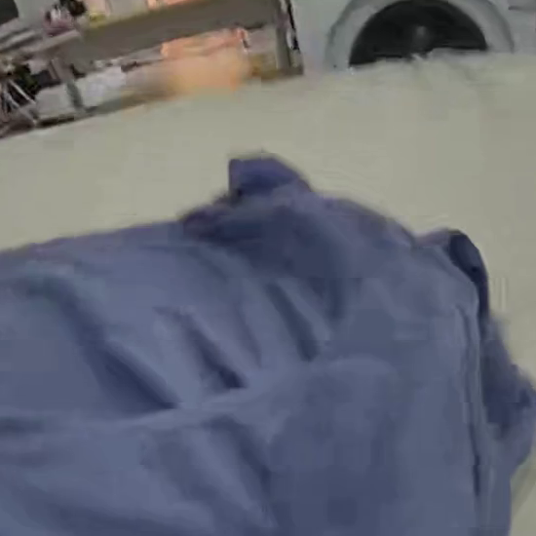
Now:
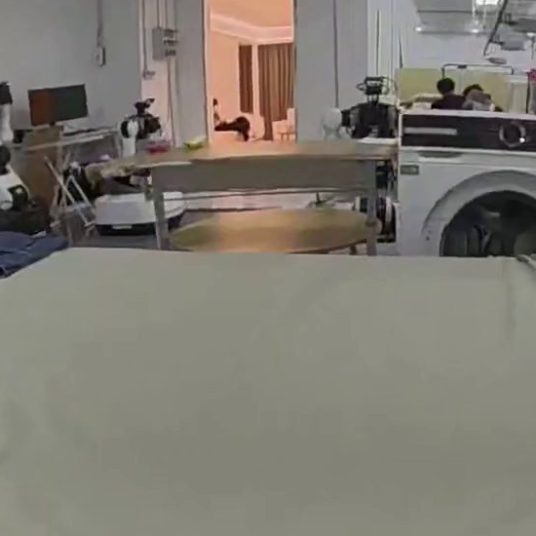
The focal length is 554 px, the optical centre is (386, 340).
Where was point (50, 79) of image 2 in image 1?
out of view
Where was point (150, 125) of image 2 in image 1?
[74, 9]
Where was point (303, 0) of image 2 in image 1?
out of view
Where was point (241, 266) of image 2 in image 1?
[114, 124]
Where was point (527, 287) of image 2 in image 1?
[404, 87]
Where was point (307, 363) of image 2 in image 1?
[126, 205]
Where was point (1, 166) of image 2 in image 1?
out of view
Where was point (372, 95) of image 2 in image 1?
out of view
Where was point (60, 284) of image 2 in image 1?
out of view
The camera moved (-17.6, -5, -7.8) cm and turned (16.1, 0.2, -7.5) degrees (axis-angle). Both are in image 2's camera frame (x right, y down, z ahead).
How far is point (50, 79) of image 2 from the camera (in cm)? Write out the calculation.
In image 1: out of view, so can't triangulate
Depth by eye ~ 467.5 cm
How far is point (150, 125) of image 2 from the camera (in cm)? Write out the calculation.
In image 1: (74, 9)
Lens distortion: too large to triangulate
Depth by eye ~ 357.5 cm
